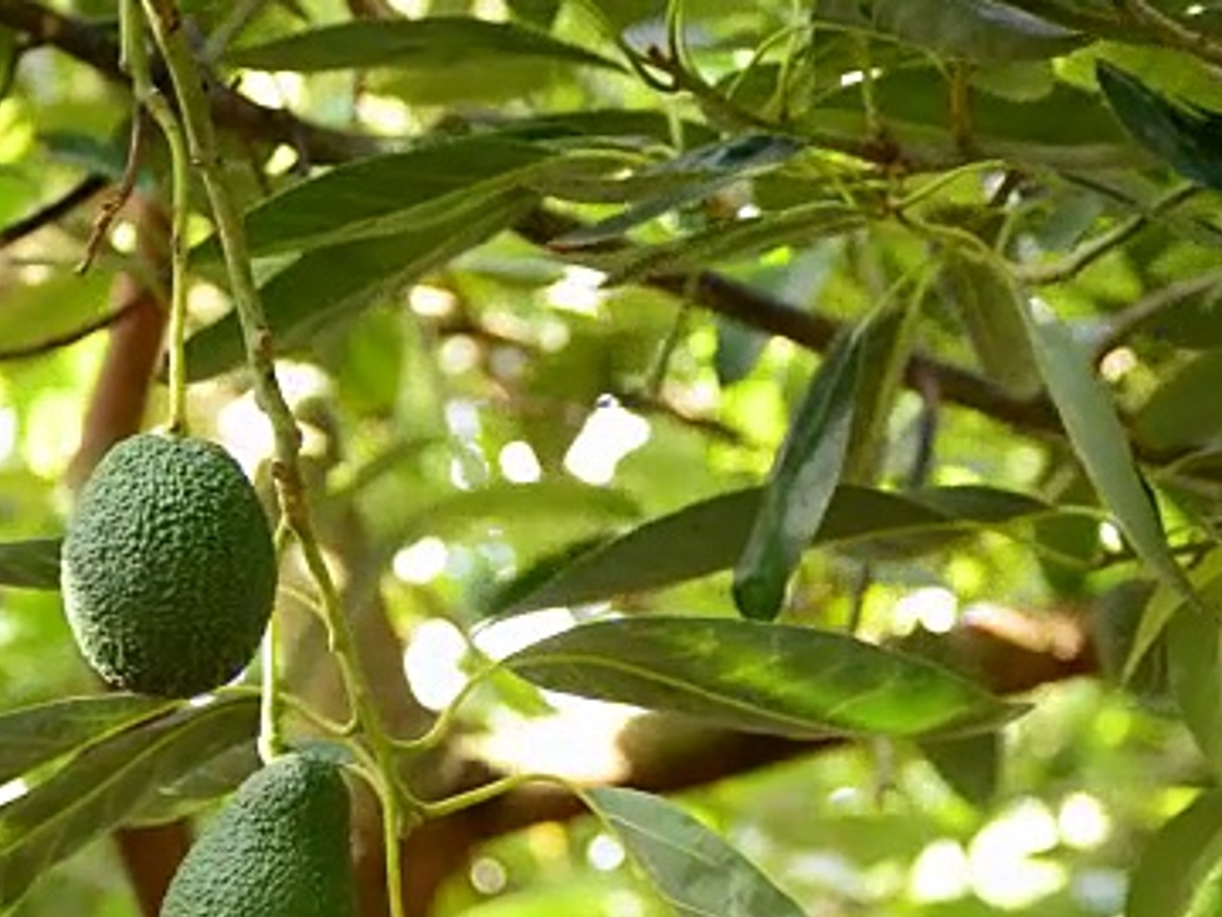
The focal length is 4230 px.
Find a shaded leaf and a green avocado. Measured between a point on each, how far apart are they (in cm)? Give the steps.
Shaded leaf: pixel (731, 528), depth: about 158.4 cm
Green avocado: pixel (263, 911), depth: about 128.1 cm
Offset across the image: about 19.3 cm
Depth offset = 158.4 - 128.1 = 30.3 cm
Straight-line distance = sqrt(offset across the image^2 + depth offset^2) = sqrt(19.3^2 + 30.3^2) = 35.9 cm
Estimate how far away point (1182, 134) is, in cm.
138.9
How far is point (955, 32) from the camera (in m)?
1.343
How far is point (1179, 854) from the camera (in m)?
1.889
